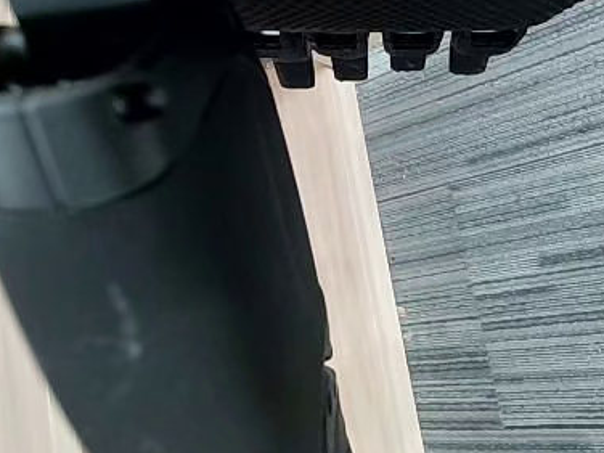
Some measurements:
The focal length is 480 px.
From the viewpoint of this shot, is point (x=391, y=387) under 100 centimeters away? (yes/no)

Yes

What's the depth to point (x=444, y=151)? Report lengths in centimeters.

64.5 centimeters

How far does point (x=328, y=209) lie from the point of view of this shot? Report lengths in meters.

0.698 meters

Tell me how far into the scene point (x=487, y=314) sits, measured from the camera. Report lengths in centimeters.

62.1 centimeters

